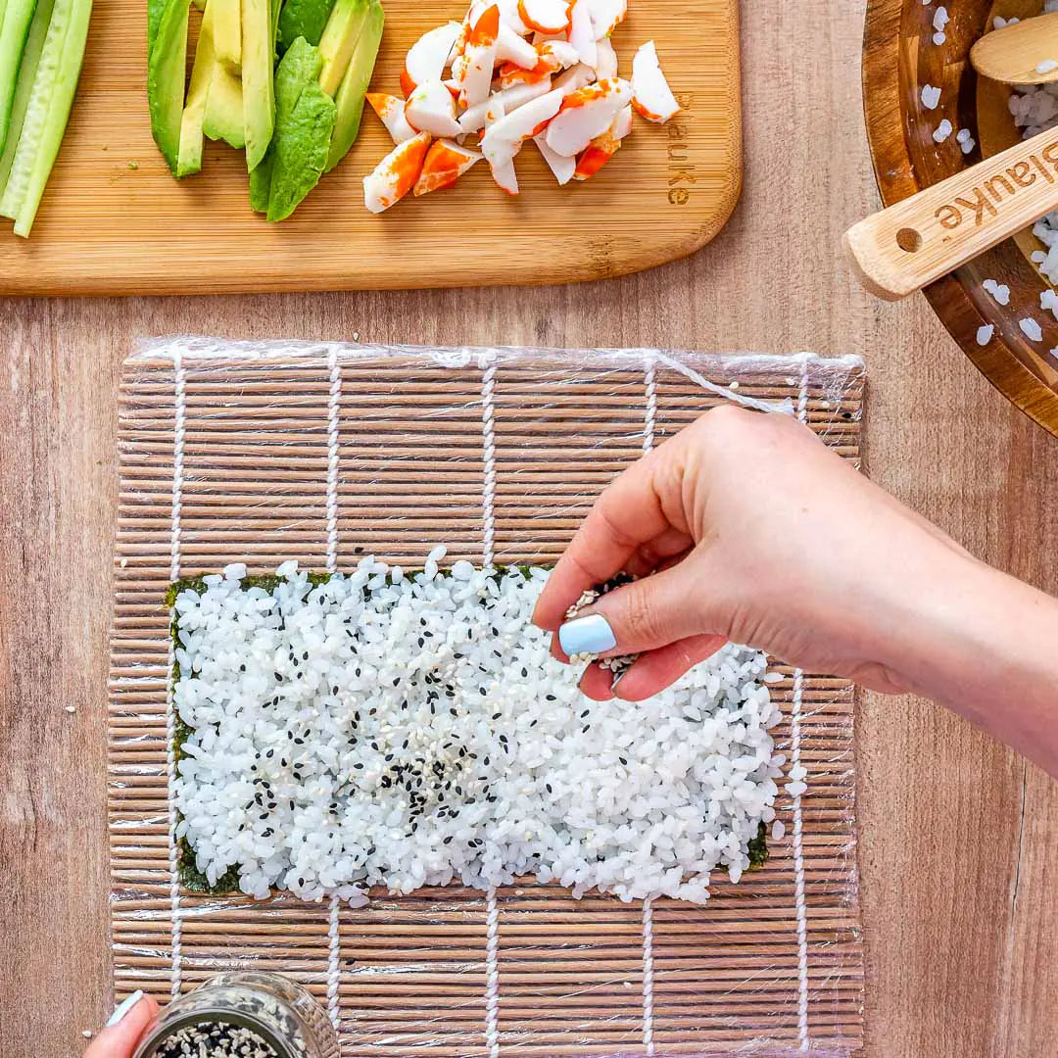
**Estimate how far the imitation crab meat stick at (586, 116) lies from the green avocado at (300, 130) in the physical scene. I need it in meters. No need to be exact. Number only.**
0.09

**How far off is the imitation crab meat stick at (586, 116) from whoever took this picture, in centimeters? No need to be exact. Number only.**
49

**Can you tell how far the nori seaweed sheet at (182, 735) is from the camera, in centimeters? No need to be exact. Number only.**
49

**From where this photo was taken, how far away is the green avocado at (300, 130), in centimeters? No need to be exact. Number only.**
49

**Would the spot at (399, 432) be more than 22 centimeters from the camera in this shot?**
yes

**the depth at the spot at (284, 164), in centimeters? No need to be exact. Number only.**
49

